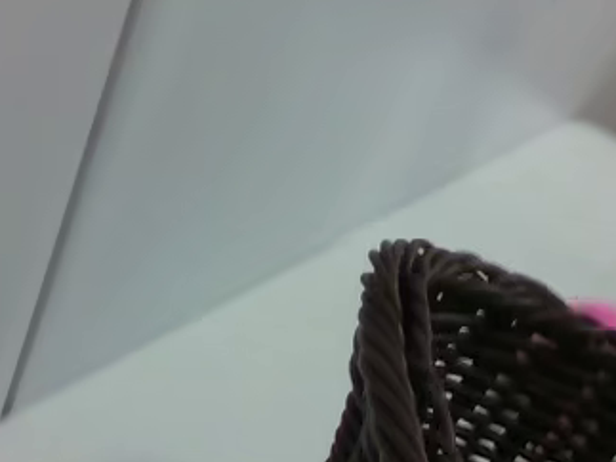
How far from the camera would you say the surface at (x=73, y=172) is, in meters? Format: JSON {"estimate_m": 0.349}
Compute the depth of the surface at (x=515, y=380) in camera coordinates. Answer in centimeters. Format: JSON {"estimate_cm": 34.6}
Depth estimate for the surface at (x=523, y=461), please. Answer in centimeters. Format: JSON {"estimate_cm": 35.6}
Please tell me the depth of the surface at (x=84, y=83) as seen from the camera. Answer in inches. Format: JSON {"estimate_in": 12.9}
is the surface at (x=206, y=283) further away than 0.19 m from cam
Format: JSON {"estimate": true}
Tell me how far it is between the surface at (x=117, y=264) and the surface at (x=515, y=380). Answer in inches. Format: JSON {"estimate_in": 5.7}
